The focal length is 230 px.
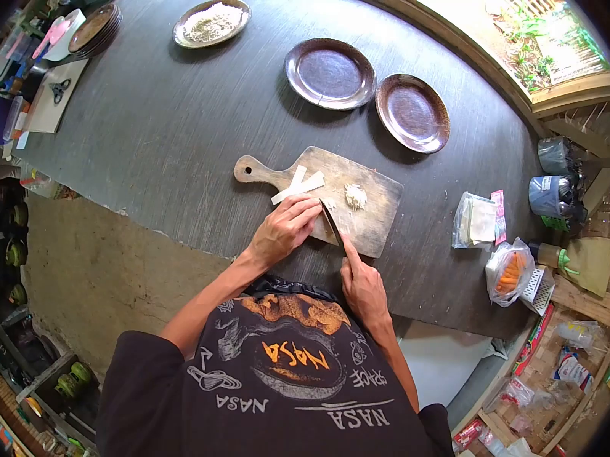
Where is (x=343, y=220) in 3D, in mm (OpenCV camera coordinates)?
(73, -15, 436)

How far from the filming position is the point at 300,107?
16.34 inches

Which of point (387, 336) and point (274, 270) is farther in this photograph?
point (274, 270)

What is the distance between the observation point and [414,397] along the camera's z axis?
334mm

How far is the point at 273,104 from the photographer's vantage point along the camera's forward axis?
410 millimetres

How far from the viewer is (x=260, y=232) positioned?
38.8 cm

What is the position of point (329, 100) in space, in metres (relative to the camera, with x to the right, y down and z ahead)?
(0.050, -0.252, 0.408)

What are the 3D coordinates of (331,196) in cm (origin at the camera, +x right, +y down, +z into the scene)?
(5.0, -6.0, 43.2)

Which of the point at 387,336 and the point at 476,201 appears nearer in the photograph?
the point at 387,336

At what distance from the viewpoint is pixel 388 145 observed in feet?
1.453

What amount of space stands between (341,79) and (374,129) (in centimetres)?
12.9

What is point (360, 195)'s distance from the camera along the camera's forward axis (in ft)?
1.416

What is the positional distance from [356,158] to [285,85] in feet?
0.677

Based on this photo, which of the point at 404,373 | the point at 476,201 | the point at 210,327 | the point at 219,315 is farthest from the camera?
the point at 476,201

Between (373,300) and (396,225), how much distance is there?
0.567ft

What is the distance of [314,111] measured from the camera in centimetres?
41.9

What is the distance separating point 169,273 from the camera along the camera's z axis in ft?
4.210

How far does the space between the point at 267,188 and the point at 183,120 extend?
231mm

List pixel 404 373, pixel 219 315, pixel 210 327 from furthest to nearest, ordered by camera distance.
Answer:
pixel 404 373 → pixel 219 315 → pixel 210 327

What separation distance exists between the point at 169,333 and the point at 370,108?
58.1 centimetres

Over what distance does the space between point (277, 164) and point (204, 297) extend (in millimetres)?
272

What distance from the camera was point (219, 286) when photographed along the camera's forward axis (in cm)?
36.8

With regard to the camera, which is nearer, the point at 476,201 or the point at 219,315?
the point at 219,315
